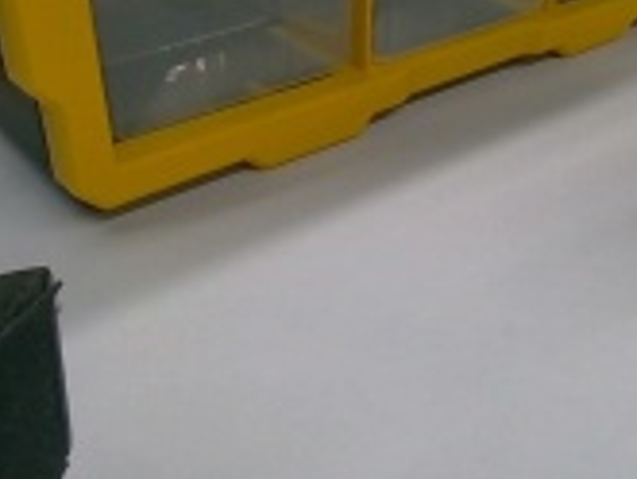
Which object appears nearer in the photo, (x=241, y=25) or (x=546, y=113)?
(x=241, y=25)

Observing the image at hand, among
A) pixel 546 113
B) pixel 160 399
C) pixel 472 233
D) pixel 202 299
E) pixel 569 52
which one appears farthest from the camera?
pixel 569 52

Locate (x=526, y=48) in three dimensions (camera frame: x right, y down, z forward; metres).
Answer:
(0.104, -0.095, 0.412)

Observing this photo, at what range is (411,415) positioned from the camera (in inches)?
9.12

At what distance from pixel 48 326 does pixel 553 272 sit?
22.6 centimetres

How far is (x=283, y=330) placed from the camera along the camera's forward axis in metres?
0.262

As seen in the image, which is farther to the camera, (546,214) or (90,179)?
(546,214)

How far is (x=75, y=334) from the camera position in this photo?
0.261 metres

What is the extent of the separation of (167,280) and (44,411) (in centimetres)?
20.0

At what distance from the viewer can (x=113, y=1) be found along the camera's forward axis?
28.2 cm

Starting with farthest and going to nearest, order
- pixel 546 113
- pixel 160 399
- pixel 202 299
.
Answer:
pixel 546 113
pixel 202 299
pixel 160 399

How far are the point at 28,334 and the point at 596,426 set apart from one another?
184 millimetres

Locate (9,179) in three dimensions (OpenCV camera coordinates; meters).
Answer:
(-0.121, -0.023, 0.335)

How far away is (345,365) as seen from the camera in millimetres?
248

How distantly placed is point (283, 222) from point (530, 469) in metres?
0.134

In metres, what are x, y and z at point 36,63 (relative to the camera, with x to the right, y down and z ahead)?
(-0.085, -0.053, 0.260)

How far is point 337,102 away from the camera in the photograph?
347 mm

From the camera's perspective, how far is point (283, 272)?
0.936 feet

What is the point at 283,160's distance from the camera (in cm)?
34.2

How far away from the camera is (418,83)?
14.78 inches

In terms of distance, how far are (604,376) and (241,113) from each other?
0.167 m

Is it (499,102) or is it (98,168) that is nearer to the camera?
(98,168)

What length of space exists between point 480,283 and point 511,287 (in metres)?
0.010
